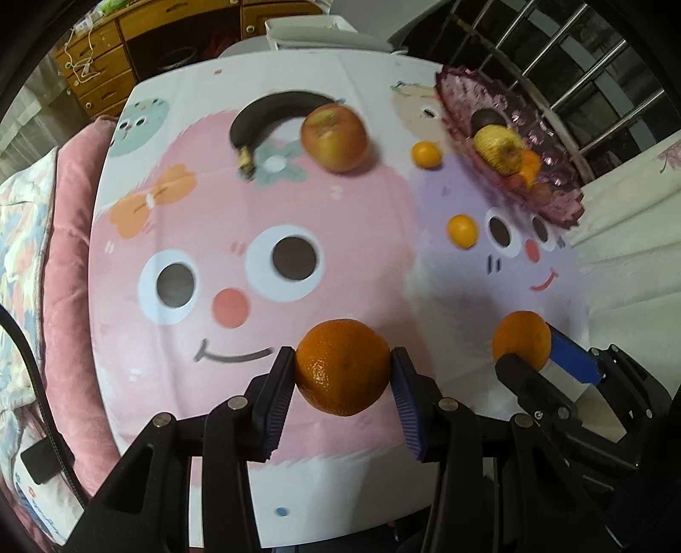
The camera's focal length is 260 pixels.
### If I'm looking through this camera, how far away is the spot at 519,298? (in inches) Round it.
Around 10 in.

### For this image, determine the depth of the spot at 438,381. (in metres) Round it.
Somewhere near 0.23 m.

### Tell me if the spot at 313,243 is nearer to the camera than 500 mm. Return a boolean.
true

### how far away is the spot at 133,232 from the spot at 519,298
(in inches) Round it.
roughly 17 in

